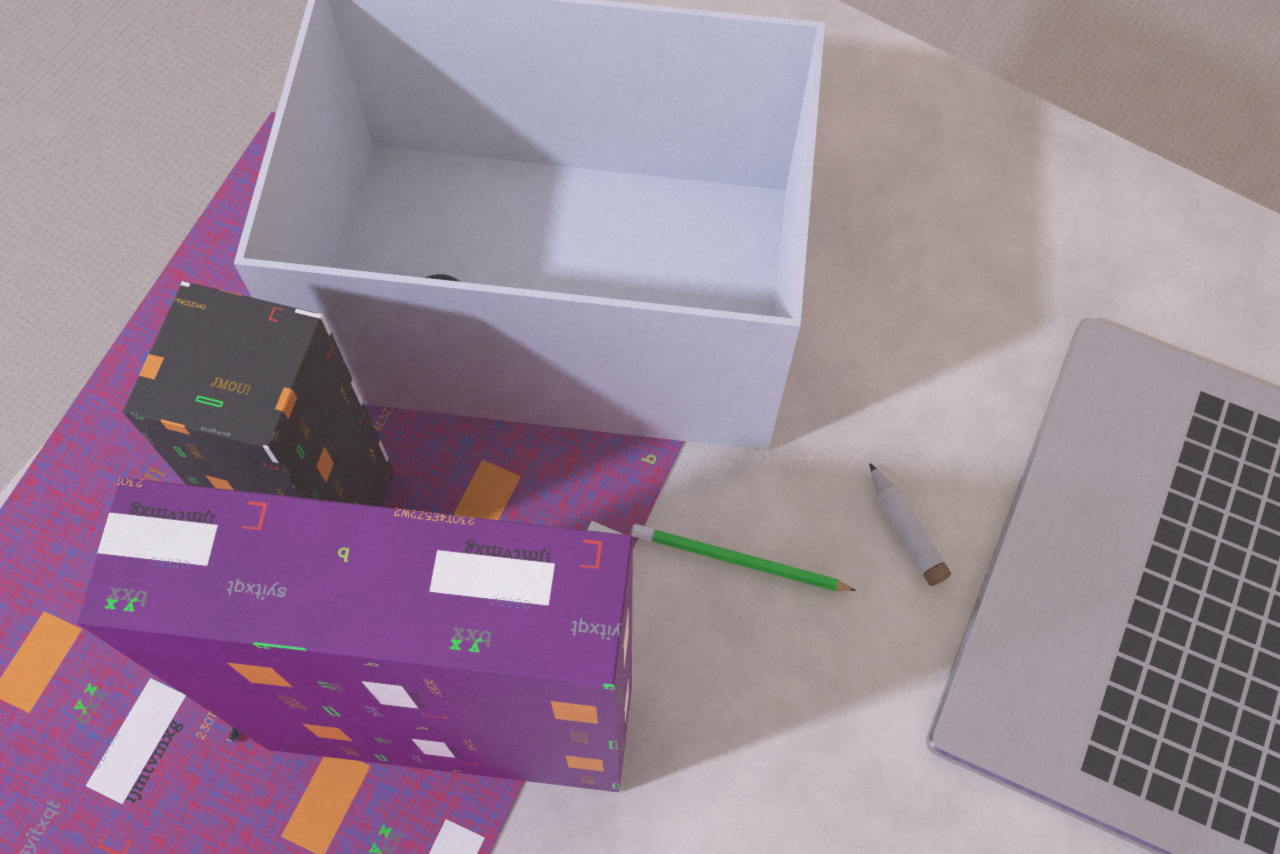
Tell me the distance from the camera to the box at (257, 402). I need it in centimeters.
61.2
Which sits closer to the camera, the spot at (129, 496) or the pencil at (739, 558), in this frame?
spot at (129, 496)
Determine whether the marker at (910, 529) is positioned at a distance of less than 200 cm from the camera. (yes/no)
Yes
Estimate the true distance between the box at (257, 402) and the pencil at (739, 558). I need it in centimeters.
31.6
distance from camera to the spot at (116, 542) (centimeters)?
50.6
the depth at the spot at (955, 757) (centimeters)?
74.8
